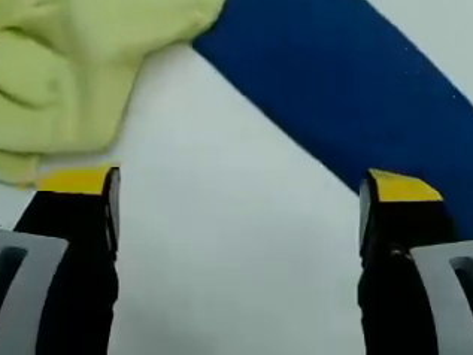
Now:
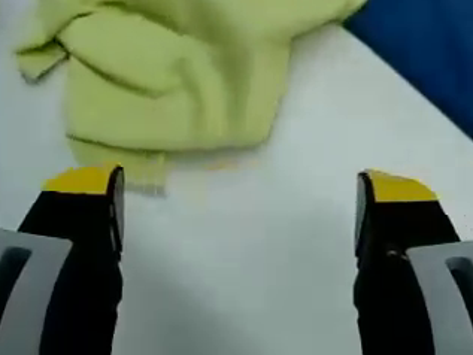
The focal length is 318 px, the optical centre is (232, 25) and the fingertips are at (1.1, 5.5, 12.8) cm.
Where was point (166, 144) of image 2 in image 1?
[41, 148]
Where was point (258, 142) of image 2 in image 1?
[103, 148]
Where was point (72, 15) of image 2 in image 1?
out of view
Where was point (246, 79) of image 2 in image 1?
[93, 96]
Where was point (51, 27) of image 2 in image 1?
out of view
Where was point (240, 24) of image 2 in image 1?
[95, 48]
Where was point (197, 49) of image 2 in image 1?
[67, 70]
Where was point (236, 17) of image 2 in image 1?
[94, 42]
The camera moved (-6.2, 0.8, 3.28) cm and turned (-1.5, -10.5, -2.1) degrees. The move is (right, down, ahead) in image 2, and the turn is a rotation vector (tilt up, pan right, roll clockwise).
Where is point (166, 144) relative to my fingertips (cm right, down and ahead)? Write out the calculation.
Same point in image 1: (41, 148)
Lens distortion: too large to triangulate
Depth ≈ 16.2 cm
Right of the camera ≈ -3.6 cm
Down from the camera ≈ 6.5 cm
From the fingertips = (right, down, depth) − fingertips = (-3.6, 6.5, 16.2) − (1.1, 5.5, 12.8) = (-4.7, 1.0, 3.4) cm
Between the fingers? no
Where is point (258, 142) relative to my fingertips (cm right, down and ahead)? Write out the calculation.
Same point in image 1: (103, 148)
Lens distortion: too large to triangulate
Depth ≈ 15.4 cm
Right of the camera ≈ 1.3 cm
Down from the camera ≈ 6.0 cm
From the fingertips = (right, down, depth) − fingertips = (1.3, 6.0, 15.4) − (1.1, 5.5, 12.8) = (0.2, 0.5, 2.6) cm
Between the fingers? no
